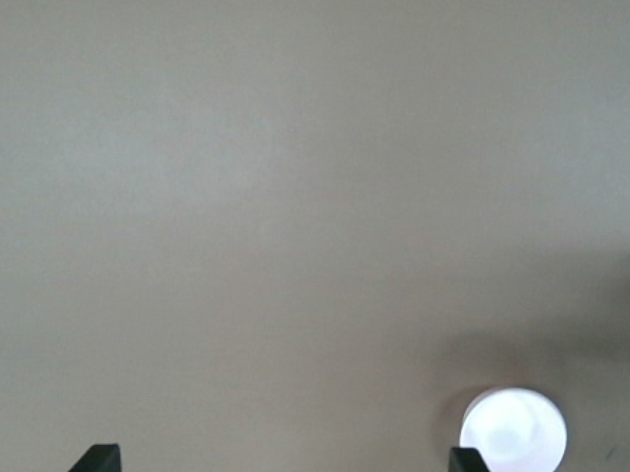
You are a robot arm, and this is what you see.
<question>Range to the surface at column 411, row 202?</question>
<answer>roughly 25.4 in</answer>
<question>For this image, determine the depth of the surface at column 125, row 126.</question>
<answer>roughly 26.0 in</answer>
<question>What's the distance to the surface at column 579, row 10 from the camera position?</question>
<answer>roughly 24.5 in</answer>
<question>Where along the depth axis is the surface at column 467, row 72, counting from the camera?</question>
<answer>roughly 24.9 in</answer>
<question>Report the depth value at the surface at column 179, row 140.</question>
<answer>roughly 25.8 in</answer>
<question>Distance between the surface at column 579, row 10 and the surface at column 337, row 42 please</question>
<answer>roughly 10.6 in</answer>
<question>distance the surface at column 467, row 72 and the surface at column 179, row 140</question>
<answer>roughly 13.3 in</answer>
